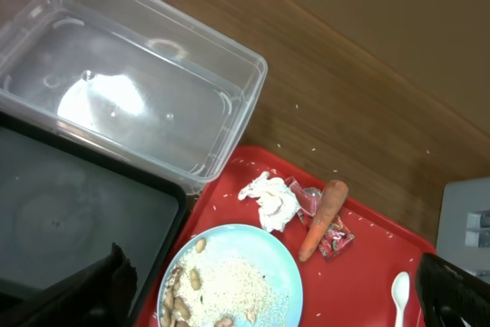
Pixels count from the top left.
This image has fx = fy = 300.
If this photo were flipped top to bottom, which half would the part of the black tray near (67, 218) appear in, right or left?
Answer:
left
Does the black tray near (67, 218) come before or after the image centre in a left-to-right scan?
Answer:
before
